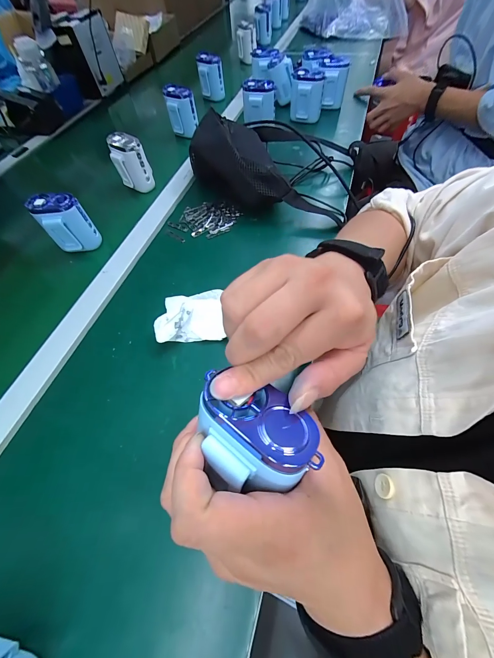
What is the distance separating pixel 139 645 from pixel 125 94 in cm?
123.6

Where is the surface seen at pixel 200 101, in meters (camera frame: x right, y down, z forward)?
(-0.130, -0.636, 0.739)

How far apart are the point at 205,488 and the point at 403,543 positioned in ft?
0.447

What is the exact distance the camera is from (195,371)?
12.50 inches

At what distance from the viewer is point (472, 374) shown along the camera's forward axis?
168mm

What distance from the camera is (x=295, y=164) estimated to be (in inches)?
20.36

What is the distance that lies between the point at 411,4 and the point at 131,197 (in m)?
1.374

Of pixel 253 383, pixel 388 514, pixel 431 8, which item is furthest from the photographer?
pixel 431 8

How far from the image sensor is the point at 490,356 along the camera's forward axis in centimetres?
16.2

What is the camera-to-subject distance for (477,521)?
0.468 ft

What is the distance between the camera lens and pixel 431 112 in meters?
0.616

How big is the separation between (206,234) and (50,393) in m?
0.315

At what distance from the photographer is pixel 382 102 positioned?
0.639m

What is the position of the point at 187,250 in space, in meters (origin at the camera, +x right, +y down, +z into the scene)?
(-0.096, -0.128, 0.428)

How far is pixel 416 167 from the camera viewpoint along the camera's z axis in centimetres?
71.1

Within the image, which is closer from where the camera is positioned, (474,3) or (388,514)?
(388,514)

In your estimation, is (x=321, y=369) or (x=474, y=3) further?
(x=474, y=3)

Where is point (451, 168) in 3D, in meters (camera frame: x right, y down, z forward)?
(0.494, -0.388, 0.639)

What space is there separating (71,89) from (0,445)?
90.8 cm

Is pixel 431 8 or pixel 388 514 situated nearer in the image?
pixel 388 514

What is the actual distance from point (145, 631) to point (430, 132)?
1.009 metres

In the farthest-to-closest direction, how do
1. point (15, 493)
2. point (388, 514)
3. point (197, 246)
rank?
point (197, 246) > point (15, 493) > point (388, 514)

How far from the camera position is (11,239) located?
0.697 meters
